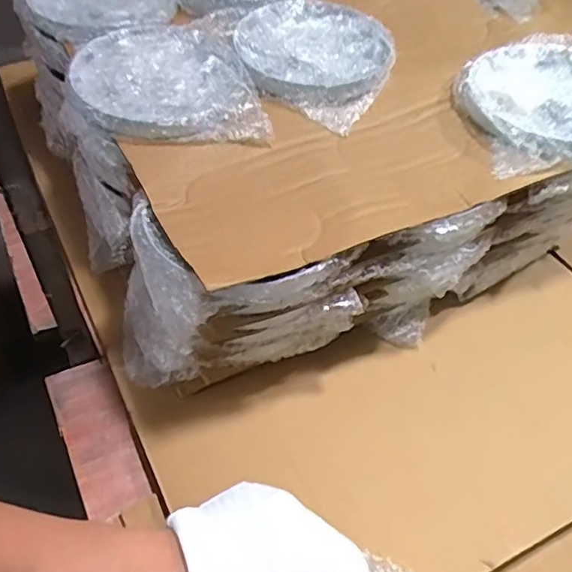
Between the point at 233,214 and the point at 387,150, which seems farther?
the point at 387,150

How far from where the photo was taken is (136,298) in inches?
17.33

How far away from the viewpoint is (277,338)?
412 mm

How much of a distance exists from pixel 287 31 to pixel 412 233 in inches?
9.44

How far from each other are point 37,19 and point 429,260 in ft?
1.25

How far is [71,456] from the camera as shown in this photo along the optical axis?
0.41 meters

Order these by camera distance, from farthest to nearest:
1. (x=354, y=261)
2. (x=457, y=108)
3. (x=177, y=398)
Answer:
(x=457, y=108), (x=177, y=398), (x=354, y=261)

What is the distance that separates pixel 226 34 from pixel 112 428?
341 millimetres

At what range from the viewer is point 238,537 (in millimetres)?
259

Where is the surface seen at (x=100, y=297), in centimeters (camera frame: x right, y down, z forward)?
(-16.9, 1.1, 50.5)

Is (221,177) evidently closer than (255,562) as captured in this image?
No

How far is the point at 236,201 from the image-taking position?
0.40 m

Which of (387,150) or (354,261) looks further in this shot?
(387,150)

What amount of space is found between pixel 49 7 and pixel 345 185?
32.9cm

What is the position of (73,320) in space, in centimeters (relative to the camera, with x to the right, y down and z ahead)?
(-16.1, 2.6, 41.8)

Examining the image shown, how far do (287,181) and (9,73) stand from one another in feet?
1.49

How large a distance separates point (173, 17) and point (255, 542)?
0.45m

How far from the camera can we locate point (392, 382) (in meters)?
0.46

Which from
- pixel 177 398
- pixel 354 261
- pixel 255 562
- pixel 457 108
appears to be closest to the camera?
pixel 255 562

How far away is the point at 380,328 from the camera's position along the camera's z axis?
482 mm

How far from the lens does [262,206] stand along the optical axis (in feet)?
1.28

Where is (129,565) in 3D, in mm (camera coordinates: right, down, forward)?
(-68, 122, 239)

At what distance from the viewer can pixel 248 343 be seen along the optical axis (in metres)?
0.40
